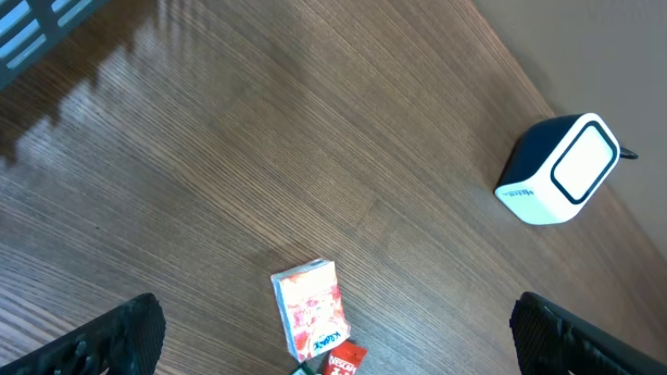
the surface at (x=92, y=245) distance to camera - 255 mm
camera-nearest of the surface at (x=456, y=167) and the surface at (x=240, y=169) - The surface at (x=240, y=169)
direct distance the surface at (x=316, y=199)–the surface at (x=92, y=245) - 178 mm
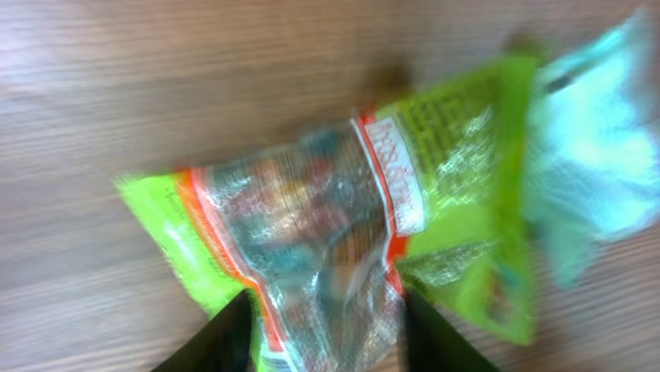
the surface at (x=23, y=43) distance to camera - 117 mm
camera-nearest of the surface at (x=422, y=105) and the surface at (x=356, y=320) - The surface at (x=422, y=105)
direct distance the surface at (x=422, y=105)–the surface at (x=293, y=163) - 52 mm
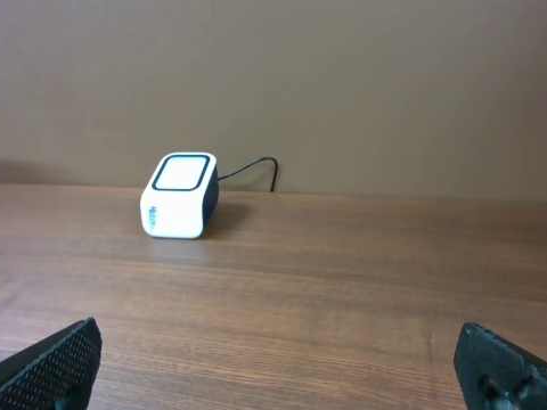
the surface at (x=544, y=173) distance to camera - 549 mm
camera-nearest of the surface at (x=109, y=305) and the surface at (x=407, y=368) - The surface at (x=407, y=368)
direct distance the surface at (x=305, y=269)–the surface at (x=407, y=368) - 162 mm
